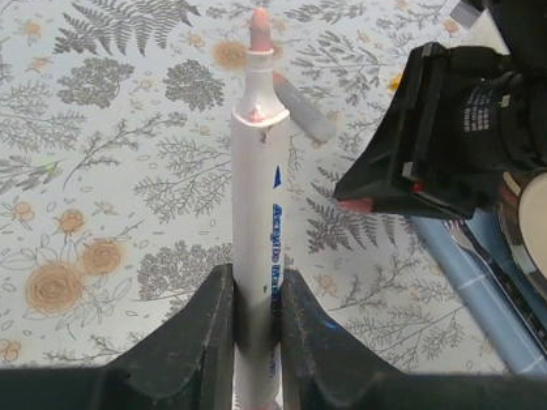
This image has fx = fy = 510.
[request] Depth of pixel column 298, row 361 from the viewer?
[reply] 8.3 centimetres.
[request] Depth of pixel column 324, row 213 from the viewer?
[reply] 46.0 centimetres.
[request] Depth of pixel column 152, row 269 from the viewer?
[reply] 39.7 centimetres.
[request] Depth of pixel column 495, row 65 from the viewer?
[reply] 31.7 centimetres.
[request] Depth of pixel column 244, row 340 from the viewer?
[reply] 13.1 centimetres.
